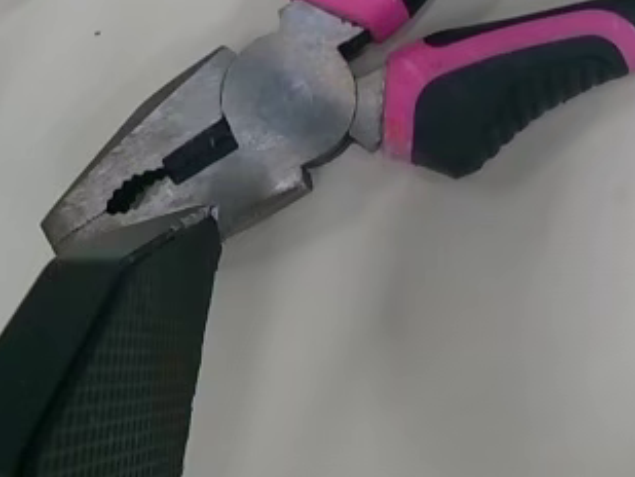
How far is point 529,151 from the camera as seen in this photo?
139 mm

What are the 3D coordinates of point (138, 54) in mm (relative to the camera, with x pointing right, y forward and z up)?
(-32, 149, 33)

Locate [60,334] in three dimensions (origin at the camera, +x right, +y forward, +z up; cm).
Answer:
(-2.1, 7.0, -0.8)

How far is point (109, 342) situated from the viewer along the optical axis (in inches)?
2.83

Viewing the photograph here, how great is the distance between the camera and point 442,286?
141 mm

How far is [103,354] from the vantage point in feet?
0.232

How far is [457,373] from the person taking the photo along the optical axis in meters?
0.140

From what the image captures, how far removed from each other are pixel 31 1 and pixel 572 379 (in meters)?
0.118

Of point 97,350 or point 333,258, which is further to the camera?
point 333,258

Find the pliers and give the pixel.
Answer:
[436,68]

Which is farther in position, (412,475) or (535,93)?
(412,475)

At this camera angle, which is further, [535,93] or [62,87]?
[62,87]

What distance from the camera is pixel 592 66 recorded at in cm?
11.7

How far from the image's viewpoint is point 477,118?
0.118 meters

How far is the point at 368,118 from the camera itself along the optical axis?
0.126 metres

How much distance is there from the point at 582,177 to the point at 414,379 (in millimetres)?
46

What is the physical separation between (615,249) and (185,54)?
0.084m

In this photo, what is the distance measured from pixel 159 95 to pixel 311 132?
0.025 meters
